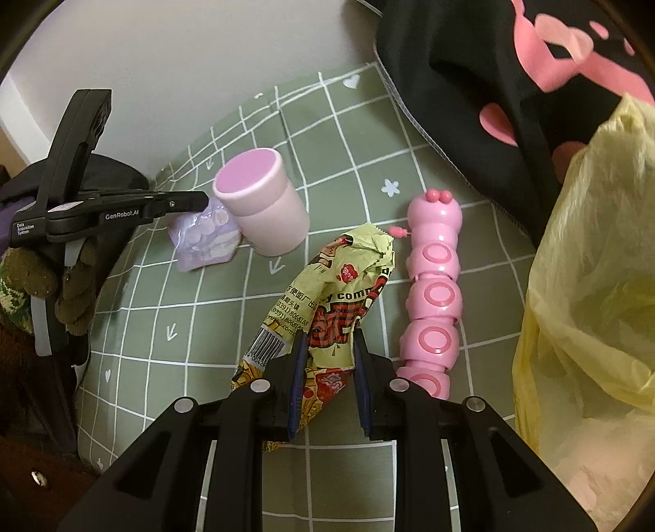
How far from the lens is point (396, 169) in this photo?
0.566 ft

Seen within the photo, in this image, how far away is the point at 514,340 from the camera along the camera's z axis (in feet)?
0.399

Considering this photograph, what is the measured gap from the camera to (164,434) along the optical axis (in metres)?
0.050

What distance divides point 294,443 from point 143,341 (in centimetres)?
15.9

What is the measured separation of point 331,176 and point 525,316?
0.173 metres

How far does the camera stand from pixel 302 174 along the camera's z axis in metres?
0.211

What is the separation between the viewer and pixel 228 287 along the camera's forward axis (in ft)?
0.606

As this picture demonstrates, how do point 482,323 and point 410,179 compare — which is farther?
point 410,179

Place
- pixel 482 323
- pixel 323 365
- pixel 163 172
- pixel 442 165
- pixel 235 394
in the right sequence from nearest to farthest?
pixel 235 394 → pixel 323 365 → pixel 482 323 → pixel 442 165 → pixel 163 172

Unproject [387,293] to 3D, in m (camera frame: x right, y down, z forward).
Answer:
(0.038, 0.012, 0.157)

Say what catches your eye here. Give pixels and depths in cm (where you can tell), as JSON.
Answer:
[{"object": "green checked bed sheet", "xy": [229, 319], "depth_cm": 17.1}, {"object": "small purple packet", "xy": [205, 242], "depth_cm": 19.2}, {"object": "yellow bag", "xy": [590, 287]}, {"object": "pink caterpillar toy", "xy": [434, 295], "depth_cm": 12.7}, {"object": "pink cup", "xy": [262, 201], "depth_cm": 14.7}]

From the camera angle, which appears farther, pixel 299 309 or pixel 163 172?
pixel 163 172

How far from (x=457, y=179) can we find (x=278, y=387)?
17.0cm

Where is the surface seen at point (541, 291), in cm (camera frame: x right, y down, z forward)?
(8.7, 0.7, 7.6)

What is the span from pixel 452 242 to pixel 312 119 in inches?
5.93

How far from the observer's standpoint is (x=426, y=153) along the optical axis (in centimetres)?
15.7

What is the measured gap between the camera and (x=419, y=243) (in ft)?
0.480

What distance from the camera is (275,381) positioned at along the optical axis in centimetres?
8.3
